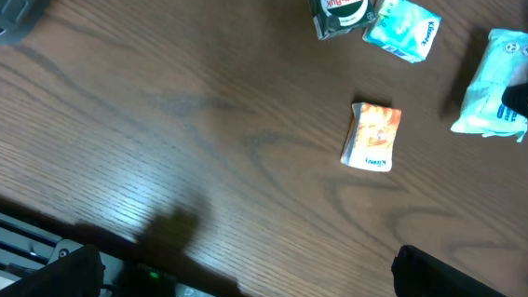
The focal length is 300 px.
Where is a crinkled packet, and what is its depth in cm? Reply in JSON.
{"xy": [510, 63], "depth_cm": 33.4}
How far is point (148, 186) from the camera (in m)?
0.33
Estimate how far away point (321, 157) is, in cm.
36.4
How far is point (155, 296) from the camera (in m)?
0.31
